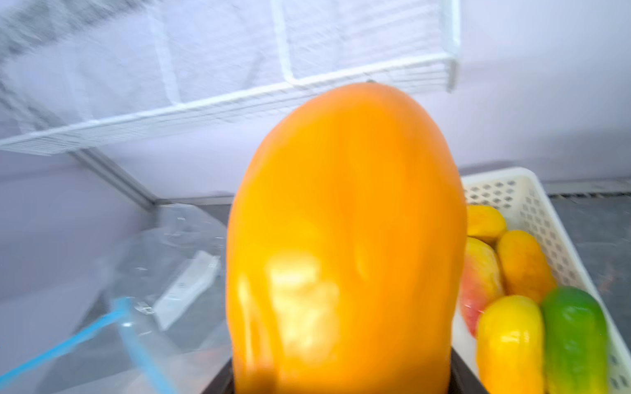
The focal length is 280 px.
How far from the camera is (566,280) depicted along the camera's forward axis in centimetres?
27.3

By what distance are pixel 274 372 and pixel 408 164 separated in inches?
2.20

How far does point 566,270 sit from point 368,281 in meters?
0.340

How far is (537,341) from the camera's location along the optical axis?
0.749ft

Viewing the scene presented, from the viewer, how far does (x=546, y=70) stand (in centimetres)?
28.2

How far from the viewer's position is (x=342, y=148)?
0.219 feet

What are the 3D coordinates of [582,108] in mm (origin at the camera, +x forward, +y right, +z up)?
(295, 308, 95)

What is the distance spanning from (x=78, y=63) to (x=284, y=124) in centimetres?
57.6

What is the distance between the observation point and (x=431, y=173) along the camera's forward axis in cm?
6.7

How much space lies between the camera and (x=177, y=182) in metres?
0.696

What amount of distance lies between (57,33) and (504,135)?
0.645 metres

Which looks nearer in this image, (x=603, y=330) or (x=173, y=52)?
(x=603, y=330)

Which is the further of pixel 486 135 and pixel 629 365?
pixel 486 135

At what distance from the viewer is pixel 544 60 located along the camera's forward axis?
277mm

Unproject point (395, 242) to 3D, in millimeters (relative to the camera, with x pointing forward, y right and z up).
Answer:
(62, 19, -10)

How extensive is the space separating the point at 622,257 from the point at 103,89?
798 millimetres

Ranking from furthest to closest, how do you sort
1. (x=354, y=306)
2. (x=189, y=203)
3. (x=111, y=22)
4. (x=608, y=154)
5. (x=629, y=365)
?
(x=189, y=203), (x=111, y=22), (x=608, y=154), (x=629, y=365), (x=354, y=306)

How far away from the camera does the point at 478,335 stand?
0.839 feet

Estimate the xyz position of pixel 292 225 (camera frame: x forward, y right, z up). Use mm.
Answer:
(64, -5, -6)

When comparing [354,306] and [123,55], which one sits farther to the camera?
[123,55]

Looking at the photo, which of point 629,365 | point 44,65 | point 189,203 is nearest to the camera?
point 629,365

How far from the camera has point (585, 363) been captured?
0.210 meters
